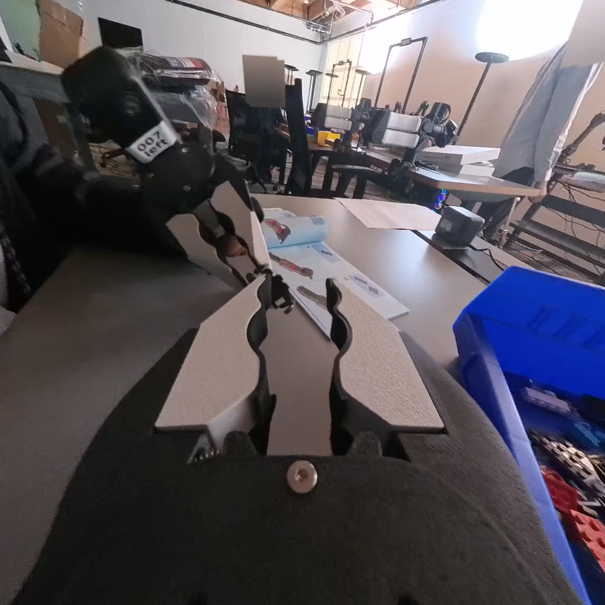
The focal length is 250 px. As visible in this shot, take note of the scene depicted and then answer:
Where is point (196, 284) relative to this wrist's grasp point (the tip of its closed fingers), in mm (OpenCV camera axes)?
(-123, -6, 144)

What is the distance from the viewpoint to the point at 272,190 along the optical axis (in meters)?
3.543

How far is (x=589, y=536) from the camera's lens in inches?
5.67

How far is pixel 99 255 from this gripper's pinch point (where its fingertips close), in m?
0.301

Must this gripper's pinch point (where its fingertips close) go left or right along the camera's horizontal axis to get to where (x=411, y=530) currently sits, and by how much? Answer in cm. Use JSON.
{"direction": "right", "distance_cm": 2.0}

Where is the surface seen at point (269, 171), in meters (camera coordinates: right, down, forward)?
(-0.461, -1.836, 3.551)

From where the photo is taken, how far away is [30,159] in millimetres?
285

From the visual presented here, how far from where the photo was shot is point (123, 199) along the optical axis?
30.4cm

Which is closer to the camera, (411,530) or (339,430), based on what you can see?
(411,530)

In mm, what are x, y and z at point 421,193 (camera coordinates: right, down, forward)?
(594, -548, 1271)

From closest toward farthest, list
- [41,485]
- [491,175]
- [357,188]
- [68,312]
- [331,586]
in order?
[331,586], [41,485], [68,312], [491,175], [357,188]

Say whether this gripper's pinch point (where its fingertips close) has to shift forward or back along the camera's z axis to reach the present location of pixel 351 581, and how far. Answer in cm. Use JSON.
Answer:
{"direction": "back", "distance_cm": 11.4}

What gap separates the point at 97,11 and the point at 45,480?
7.633 metres

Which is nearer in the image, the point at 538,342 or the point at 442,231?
the point at 538,342

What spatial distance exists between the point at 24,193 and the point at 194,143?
8.55 inches

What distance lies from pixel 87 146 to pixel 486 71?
4668 millimetres

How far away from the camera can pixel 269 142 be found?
3.132 meters

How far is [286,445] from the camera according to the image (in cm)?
17.3

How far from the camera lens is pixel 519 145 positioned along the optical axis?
1.517 m

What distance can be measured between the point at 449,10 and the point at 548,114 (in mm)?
4312

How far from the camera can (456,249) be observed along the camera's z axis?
1.695 feet

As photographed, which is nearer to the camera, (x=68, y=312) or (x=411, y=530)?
(x=411, y=530)

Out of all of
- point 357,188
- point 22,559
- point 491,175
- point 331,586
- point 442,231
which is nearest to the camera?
point 331,586

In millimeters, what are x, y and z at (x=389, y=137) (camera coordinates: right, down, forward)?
(390, -740, 1136)

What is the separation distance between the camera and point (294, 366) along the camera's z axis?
0.741 ft

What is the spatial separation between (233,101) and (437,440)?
3.597 metres

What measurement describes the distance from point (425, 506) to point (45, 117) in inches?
105.13
